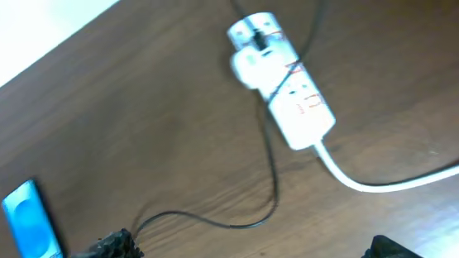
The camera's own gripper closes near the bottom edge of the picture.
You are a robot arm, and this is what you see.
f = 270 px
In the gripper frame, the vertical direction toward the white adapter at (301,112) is down.
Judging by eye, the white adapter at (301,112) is 359 mm from the camera.
